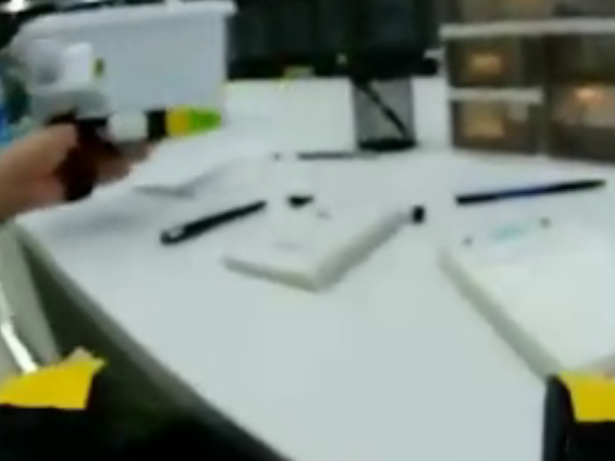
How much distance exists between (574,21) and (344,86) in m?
1.013

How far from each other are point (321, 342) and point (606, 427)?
171mm

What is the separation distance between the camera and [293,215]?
0.384 metres

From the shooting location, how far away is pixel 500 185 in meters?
0.419

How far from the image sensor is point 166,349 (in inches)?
9.81

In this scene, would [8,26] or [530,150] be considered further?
[8,26]

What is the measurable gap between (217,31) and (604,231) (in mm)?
780

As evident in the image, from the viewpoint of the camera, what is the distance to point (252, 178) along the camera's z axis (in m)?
0.543

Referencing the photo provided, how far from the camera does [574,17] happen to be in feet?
1.209

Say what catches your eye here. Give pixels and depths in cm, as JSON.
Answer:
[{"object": "white notebook", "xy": [570, 293], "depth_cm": 21.4}]

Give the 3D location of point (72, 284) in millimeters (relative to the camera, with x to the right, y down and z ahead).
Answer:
(-178, 47, 343)

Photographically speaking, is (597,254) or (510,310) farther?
(597,254)

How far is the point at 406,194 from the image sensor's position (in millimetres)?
431

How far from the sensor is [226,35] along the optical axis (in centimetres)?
87.8

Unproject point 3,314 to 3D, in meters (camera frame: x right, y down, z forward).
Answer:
(-1.368, 0.434, 1.895)

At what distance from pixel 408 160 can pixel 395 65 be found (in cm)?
12.5

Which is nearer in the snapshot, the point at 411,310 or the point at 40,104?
the point at 411,310

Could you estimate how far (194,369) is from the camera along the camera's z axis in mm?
230
